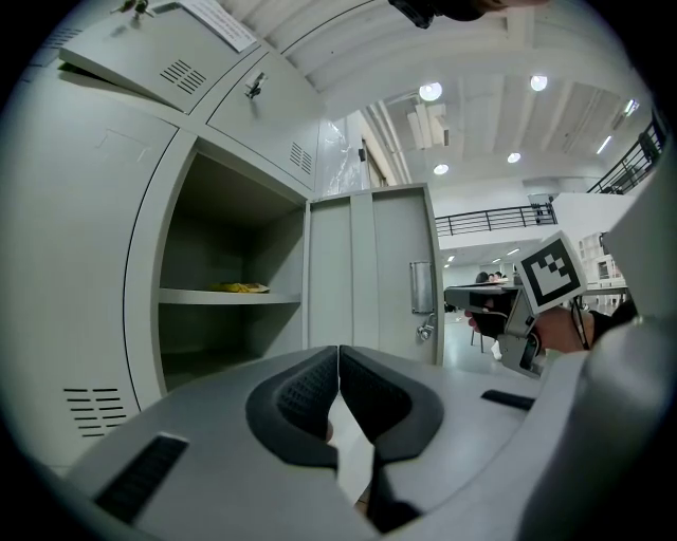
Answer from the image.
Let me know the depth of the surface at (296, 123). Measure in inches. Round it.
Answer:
About 13 inches.
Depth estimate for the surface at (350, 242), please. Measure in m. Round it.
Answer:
About 0.31 meters.
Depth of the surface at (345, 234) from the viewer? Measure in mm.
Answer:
About 312 millimeters.
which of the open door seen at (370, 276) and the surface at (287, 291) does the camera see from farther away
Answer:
The surface at (287, 291).
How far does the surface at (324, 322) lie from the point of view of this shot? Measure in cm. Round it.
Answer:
About 30 centimeters.
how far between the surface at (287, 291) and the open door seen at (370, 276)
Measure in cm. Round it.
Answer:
About 24 centimeters.
